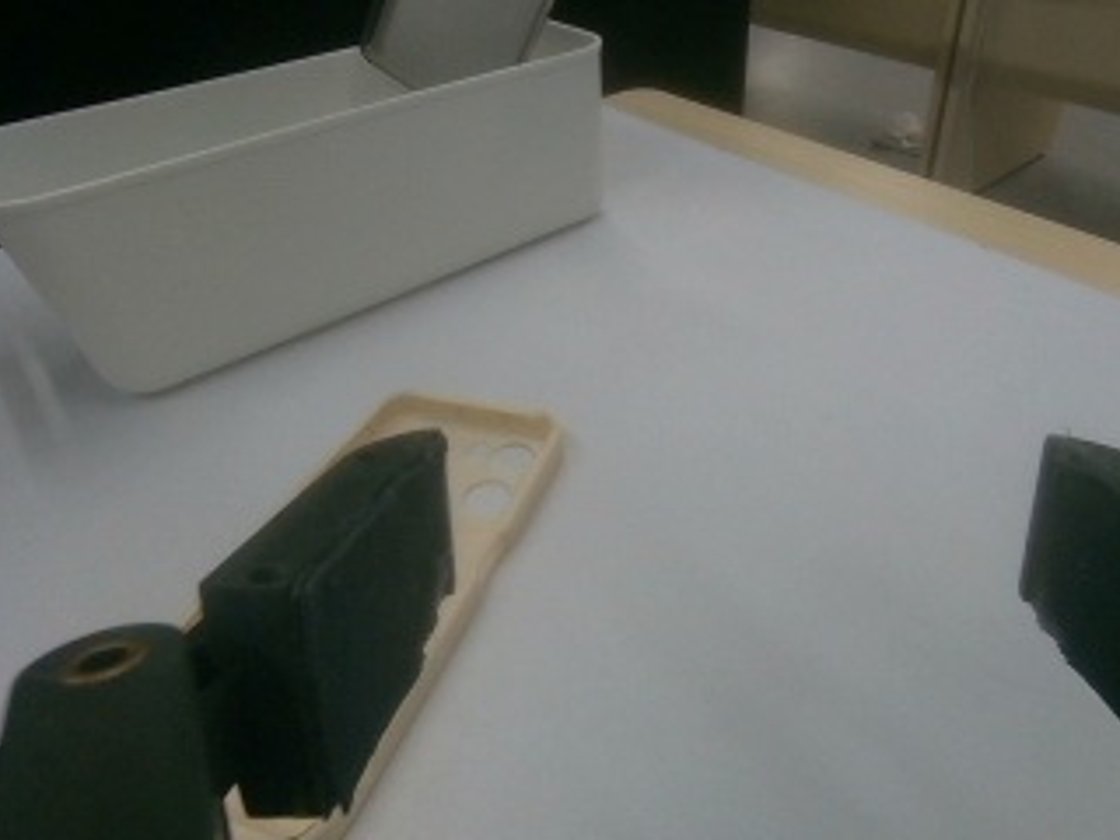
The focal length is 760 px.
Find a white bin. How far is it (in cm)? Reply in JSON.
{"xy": [218, 211], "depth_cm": 30.3}
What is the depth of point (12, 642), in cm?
23.7
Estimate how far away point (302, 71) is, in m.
0.38
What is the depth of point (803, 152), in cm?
56.5
